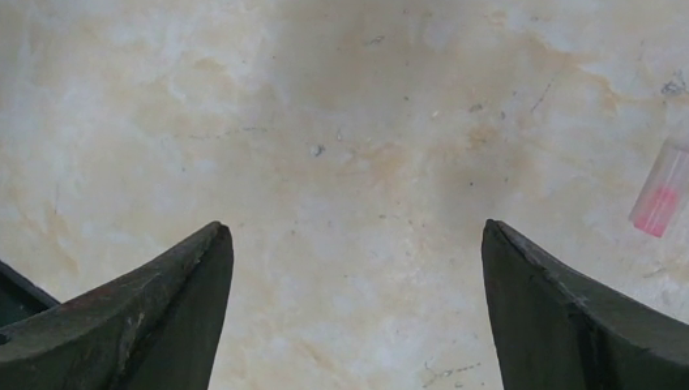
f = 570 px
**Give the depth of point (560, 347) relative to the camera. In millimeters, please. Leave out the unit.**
91

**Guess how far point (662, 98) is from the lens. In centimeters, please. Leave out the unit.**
24.0

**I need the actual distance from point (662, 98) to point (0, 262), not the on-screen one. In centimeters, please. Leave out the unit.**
40.5

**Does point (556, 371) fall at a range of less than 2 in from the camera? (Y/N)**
N

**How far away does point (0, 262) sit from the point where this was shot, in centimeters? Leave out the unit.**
38.6

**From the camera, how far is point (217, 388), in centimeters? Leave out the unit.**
33.5

